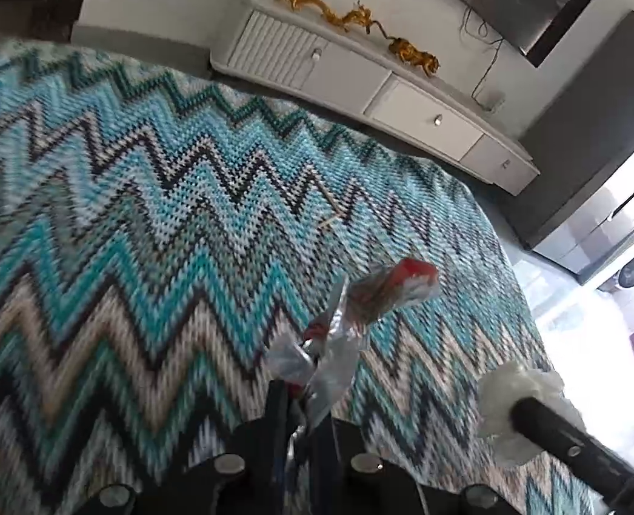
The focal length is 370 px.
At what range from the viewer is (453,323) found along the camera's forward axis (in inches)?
10.33

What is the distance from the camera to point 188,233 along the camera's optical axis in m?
0.192

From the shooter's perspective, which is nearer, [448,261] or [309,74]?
[448,261]

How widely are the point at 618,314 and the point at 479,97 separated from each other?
273.5 cm

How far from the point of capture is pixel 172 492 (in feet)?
0.209

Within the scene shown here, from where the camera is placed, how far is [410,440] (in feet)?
0.585

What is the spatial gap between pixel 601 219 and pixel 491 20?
4.418ft

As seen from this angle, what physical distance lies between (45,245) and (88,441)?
0.094 meters

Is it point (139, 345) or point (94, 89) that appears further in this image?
point (94, 89)

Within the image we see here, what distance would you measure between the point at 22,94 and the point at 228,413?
0.261m

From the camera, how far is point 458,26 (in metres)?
1.430

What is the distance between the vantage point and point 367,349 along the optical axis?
0.204 metres

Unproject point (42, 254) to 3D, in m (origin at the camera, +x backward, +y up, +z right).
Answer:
(-0.139, 0.005, -0.126)

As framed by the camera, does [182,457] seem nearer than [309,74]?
Yes

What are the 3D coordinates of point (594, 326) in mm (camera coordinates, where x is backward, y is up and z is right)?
(-2047, -421, 1961)

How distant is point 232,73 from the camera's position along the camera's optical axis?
1.197m

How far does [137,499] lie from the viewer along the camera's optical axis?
6.3 centimetres
